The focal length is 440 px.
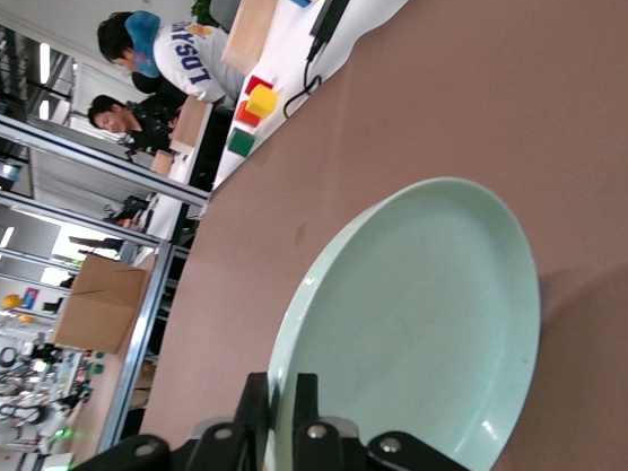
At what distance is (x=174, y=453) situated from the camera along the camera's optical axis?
0.381ft

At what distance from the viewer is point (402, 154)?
1.452 feet

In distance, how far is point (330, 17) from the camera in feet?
2.434

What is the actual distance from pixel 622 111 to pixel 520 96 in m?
0.085

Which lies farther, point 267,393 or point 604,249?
point 604,249

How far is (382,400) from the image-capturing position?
0.644 ft

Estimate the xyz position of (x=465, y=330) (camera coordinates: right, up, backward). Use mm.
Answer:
(76, -47, -219)

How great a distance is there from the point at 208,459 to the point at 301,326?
0.051 meters

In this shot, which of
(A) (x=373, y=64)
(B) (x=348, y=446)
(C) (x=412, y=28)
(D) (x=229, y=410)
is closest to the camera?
(B) (x=348, y=446)

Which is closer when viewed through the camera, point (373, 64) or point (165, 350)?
point (373, 64)

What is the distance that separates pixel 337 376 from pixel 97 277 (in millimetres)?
2074

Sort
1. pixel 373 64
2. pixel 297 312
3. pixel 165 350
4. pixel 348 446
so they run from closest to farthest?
pixel 348 446, pixel 297 312, pixel 373 64, pixel 165 350

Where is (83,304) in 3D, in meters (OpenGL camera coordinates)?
(-1.022, -0.305, -1.922)

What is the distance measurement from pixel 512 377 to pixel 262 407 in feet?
0.473

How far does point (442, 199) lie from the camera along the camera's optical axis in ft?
0.631

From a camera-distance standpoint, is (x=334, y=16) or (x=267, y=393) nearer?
(x=267, y=393)

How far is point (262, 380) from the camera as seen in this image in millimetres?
153

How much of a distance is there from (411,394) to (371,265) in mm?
71

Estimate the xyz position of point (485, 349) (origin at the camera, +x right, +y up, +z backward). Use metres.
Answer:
(0.088, -0.058, -0.224)

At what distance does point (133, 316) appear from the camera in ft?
6.577

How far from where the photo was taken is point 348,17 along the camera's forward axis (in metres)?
0.723

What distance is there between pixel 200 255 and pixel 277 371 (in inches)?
38.47

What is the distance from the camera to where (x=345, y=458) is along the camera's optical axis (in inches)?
4.35
